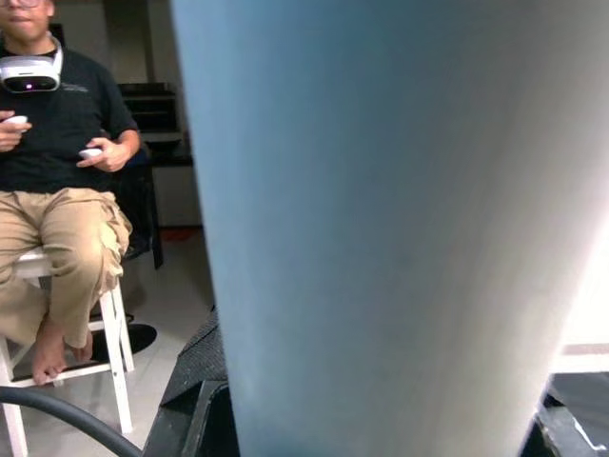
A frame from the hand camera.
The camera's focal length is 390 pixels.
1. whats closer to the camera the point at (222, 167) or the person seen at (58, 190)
point at (222, 167)
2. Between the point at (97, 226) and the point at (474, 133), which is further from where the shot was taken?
point at (97, 226)
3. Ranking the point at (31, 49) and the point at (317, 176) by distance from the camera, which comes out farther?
point at (31, 49)
